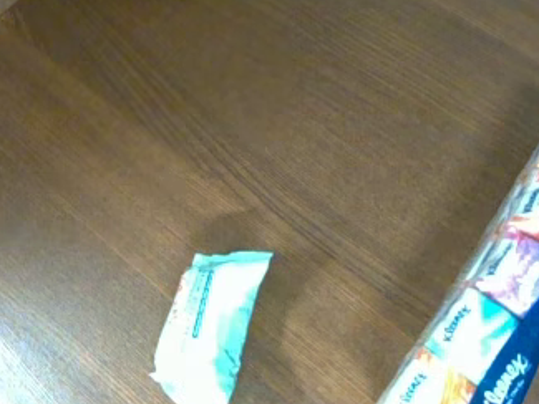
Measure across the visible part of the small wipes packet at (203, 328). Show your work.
Real size ≈ 5.9 cm
Edges: (168, 319), (244, 340)
Size in the image = √((244 - 168)² + (340 - 319)²) = 79 px
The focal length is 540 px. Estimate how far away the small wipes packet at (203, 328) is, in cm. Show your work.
Distance from the camera = focal length × real size / size in the image = 540 × 5.9 / 79 = 40.3 cm
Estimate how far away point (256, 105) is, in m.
0.51
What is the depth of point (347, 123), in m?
0.49
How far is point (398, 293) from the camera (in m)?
0.43
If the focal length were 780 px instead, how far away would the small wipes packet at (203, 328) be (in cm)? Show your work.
Distance from the camera = focal length × real size / size in the image = 780 × 5.9 / 79 = 58.3 cm
